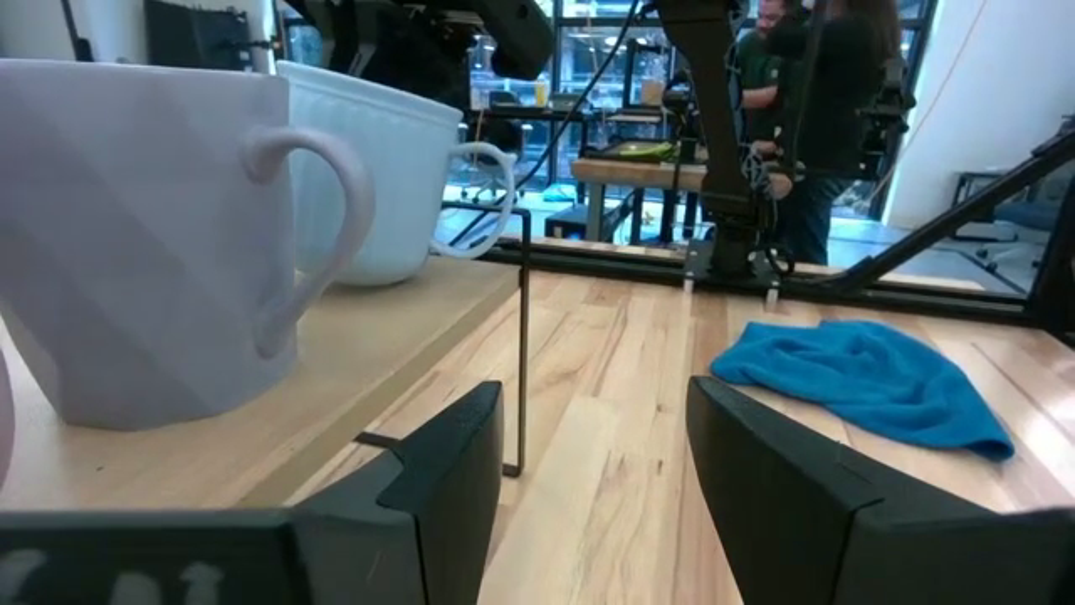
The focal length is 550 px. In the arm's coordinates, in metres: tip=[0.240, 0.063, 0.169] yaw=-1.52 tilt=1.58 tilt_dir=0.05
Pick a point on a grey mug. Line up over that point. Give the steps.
Grey mug: pixel (152, 236)
Going straight down, the gripper lands: below the picture
Gap right in the picture ≈ -0.111 m
Gap up in the picture ≈ 0.040 m
Picture right, in the arm's axes = (cos(yaw), sin(yaw)) = (cos(-1.52), sin(-1.52)) = (0.051, -0.999)
Picture up, in the arm's axes = (-sin(yaw), cos(yaw)) = (0.999, 0.051)
Move = gap right · picture right + gap up · picture up = -0.111 · (0.051, -0.999) + 0.040 · (0.999, 0.051) = (0.034, 0.113) m
Target = tip + move = (0.240, 0.063) + (0.034, 0.113) = (0.274, 0.176) m
Length of the move = √(0.034² + 0.113²) = 0.118 m
Lined up already (within 0.02 m)? 0.118 ≥ 0.02, so no
